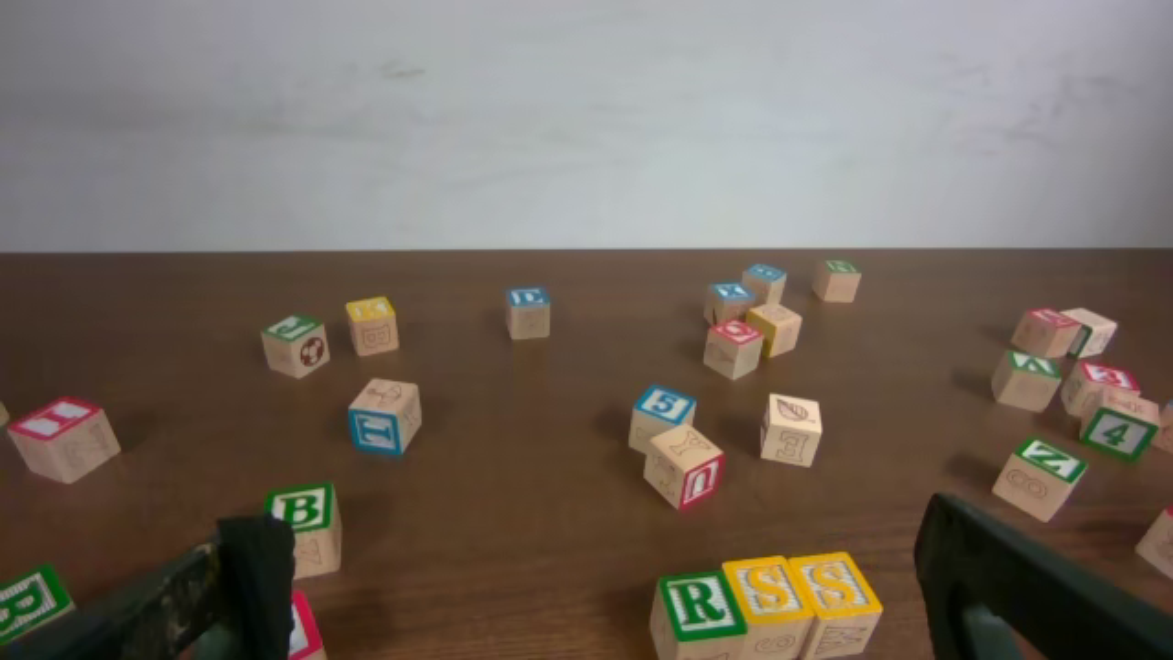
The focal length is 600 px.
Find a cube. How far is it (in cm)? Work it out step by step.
Pixel: (63, 437)
Edge pixels: (48, 406), (83, 475)
Apparent size = sqrt((83 - 48)^2 + (475 - 406)^2) = 77 px
Real size: about 4.1 cm
Depth = focal length * real size / apparent size = 600 * 4.1 / 77 = 31.9 cm
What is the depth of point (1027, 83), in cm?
61.8
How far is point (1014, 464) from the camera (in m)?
0.34
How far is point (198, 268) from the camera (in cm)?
54.6
